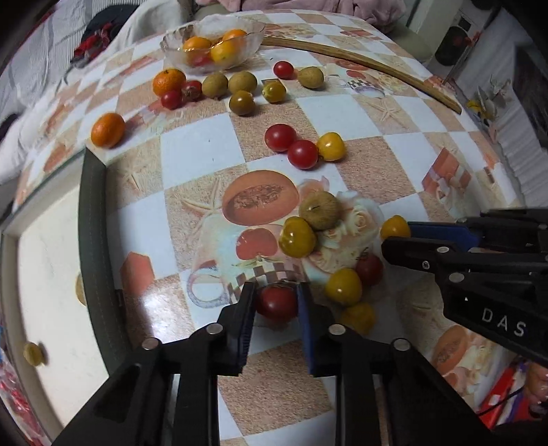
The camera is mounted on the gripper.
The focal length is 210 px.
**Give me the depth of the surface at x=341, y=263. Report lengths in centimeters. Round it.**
13 cm

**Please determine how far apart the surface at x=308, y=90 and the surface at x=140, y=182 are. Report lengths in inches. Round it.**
7 in

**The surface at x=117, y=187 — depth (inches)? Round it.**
6 in

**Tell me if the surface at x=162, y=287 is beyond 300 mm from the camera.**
no

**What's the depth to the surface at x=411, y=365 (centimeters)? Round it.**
5 cm

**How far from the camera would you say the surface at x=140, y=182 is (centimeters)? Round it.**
15 cm

